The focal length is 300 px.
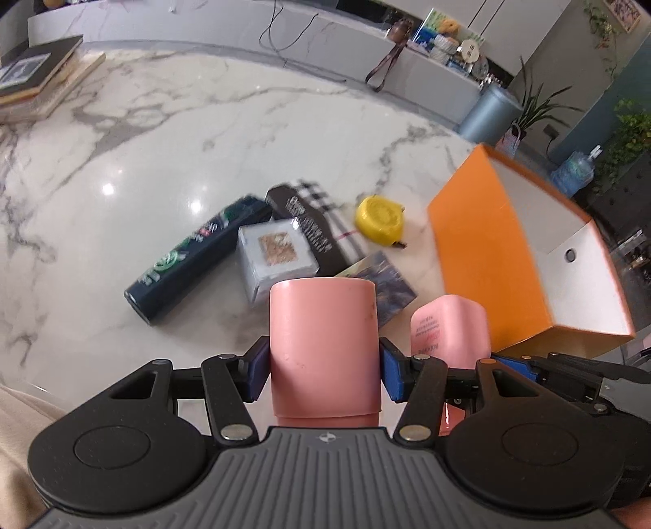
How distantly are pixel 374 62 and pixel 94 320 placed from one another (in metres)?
1.732

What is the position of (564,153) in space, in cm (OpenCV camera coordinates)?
(204.5, -102.3, 187.7)

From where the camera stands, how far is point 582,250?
37.7cm

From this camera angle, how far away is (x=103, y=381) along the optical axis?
0.548 feet

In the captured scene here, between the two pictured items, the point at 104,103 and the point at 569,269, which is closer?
the point at 104,103

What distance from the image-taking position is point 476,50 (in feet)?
4.364

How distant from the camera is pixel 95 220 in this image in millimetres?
221

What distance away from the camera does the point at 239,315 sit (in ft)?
0.759

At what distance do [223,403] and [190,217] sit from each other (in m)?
0.227

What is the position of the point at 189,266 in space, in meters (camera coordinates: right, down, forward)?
(-0.099, -0.004, 0.204)

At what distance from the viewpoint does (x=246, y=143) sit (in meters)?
0.329

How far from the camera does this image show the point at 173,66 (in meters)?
0.379

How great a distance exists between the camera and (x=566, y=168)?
6.093 ft

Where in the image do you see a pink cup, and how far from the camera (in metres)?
(324, 346), 0.121 metres

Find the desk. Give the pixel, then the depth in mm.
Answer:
(163, 143), 291 mm

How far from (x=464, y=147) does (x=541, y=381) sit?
0.525 meters

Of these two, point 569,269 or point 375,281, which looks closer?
point 375,281

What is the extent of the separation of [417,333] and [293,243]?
10.8 centimetres

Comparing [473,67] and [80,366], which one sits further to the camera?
[473,67]
